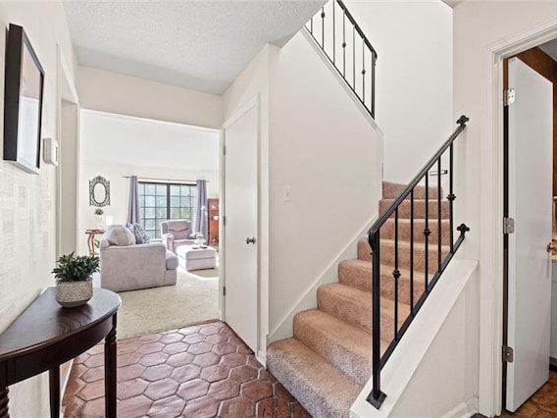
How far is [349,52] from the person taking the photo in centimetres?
383

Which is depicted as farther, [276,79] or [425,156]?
[425,156]

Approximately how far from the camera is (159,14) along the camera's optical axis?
6.29ft

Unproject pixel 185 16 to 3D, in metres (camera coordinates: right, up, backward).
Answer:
(-0.62, 1.30, -1.94)

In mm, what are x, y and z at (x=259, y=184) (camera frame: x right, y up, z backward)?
(-157, 197, -2362)

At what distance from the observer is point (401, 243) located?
2423mm

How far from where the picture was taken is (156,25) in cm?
203

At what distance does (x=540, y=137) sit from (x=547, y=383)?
1.63 metres

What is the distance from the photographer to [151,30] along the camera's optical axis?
2.09 meters

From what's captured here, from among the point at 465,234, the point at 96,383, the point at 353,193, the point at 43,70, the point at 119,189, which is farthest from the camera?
the point at 119,189

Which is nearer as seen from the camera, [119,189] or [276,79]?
[276,79]

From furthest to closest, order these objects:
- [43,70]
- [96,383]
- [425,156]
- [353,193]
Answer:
[425,156], [353,193], [96,383], [43,70]

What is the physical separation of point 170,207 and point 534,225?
333 inches

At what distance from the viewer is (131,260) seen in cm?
431

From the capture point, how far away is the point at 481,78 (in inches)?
64.5

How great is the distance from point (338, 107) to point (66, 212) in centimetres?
249

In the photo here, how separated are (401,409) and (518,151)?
1499 mm

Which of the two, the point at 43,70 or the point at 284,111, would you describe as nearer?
the point at 43,70

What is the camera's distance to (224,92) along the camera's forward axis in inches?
123

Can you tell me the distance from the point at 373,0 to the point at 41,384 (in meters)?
5.08

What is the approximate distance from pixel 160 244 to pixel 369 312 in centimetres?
365

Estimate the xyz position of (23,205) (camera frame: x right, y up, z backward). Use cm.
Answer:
(-99, 1, -111)

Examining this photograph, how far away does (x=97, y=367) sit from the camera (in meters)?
2.22
